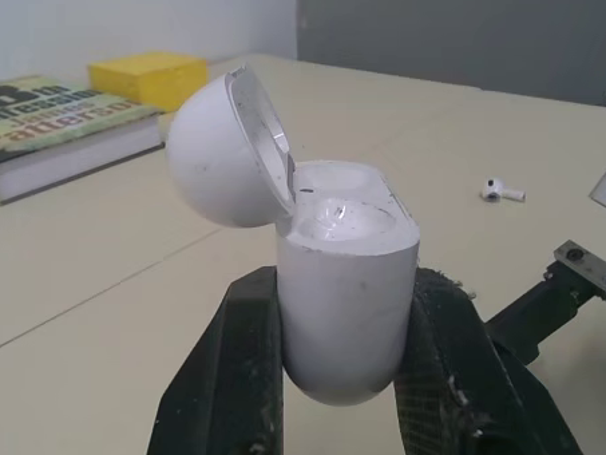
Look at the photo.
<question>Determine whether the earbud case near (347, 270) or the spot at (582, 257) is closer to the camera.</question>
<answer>The earbud case near (347, 270) is nearer.</answer>
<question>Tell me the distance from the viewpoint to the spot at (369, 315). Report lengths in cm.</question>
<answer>It's roughly 7 centimeters from the lens.</answer>
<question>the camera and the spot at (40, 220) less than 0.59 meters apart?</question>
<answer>Yes.</answer>
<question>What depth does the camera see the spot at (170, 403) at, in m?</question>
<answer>Its depth is about 0.06 meters.</answer>
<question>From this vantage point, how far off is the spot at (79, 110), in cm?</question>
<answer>Maybe 49 centimeters.</answer>
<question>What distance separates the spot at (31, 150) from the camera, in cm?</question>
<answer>Looks like 40 centimeters.</answer>
